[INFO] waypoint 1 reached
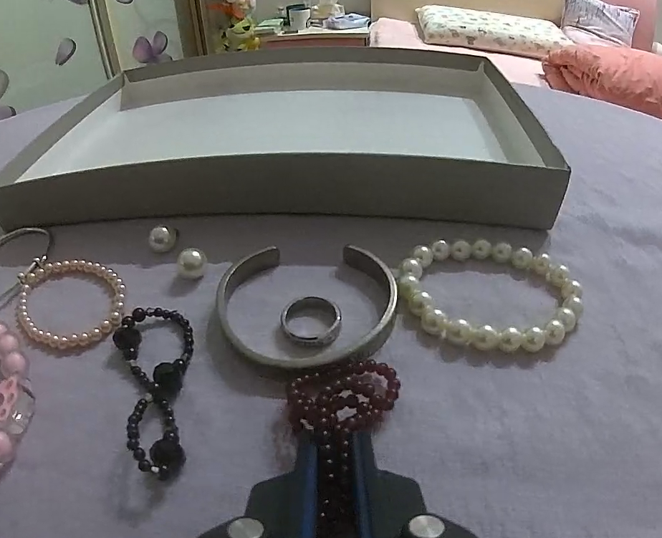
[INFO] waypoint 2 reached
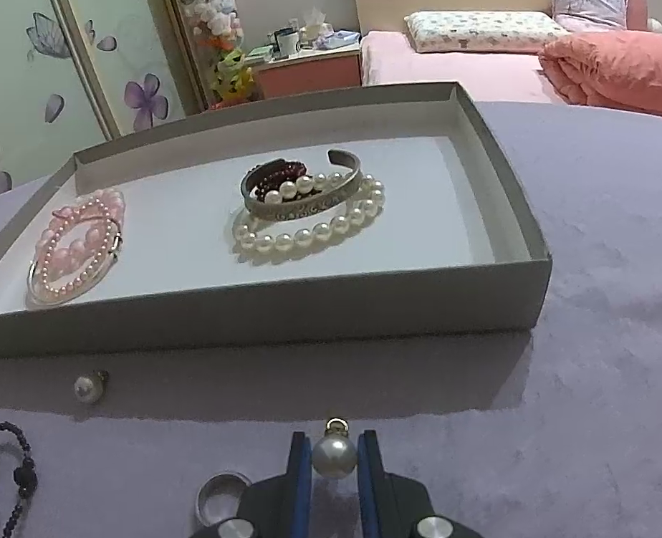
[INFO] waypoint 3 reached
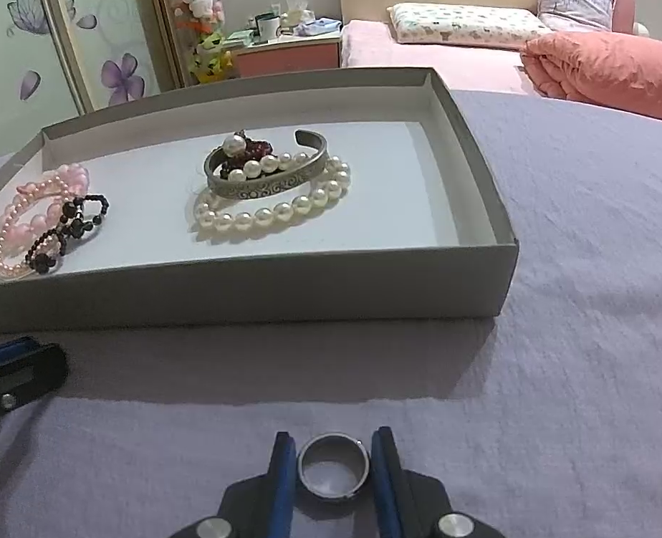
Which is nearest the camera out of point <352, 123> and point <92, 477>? point <92, 477>
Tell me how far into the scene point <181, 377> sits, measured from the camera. 5.8 inches
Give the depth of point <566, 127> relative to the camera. 11.2 inches
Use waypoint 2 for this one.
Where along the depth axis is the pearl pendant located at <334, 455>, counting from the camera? 4.5 inches
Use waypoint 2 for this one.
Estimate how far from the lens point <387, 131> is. 11.9 inches
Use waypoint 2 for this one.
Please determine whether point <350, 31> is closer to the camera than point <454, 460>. nope
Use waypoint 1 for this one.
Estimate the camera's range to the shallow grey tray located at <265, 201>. 8.0 inches
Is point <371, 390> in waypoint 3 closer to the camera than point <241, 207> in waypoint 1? yep
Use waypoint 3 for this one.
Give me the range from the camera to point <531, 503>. 4.1 inches
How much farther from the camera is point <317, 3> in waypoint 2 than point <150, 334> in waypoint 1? 66.8 inches
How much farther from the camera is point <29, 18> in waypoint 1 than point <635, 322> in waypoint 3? 29.7 inches
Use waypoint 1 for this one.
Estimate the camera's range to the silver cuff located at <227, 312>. 6.5 inches
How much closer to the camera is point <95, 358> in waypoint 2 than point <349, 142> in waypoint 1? 3.3 inches
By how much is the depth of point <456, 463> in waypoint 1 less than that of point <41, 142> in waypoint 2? 38.7 inches
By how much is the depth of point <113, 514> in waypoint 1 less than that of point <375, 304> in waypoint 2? 1.7 inches
